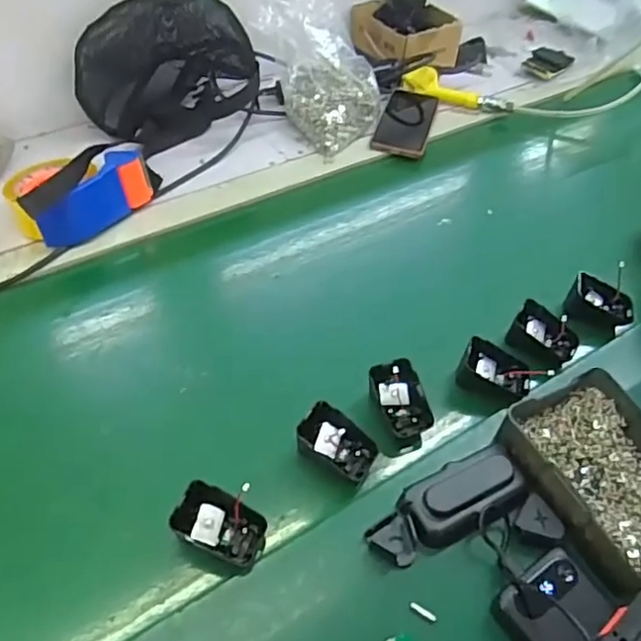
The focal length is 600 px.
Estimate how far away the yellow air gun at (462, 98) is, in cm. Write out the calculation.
Endpoints: (406, 73), (512, 111)
Real size: about 17.8 cm
Size in the image = sqrt((512 - 406)^2 + (111 - 73)^2) = 113 px
Depth = focal length * real size / size in the image = 600 * 17.8 / 113 = 94.5 cm
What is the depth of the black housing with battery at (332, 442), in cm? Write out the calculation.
Endpoints: (300, 421), (372, 466)
Real size: about 7.3 cm
Size in the image = sqrt((372 - 300)^2 + (466 - 421)^2) = 85 px
Depth = focal length * real size / size in the image = 600 * 7.3 / 85 = 51.5 cm
